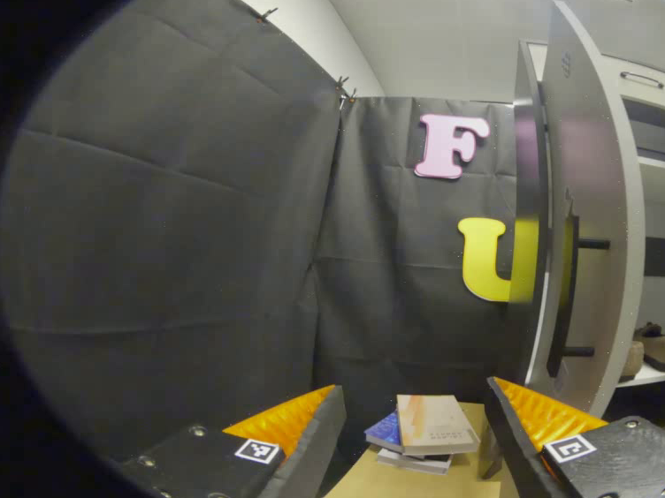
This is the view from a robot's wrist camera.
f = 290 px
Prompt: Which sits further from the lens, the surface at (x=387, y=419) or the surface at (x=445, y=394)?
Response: surface at (x=445, y=394)

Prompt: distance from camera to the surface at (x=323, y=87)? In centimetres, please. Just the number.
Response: 115.0

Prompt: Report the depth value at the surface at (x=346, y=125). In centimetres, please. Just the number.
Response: 129.1

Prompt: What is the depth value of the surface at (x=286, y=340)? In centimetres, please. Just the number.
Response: 99.4

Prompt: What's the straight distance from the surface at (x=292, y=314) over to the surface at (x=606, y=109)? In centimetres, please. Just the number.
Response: 107.8

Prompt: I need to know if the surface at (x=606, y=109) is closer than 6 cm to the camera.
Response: Nope.

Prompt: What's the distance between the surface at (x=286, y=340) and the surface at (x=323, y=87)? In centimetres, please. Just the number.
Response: 125.0

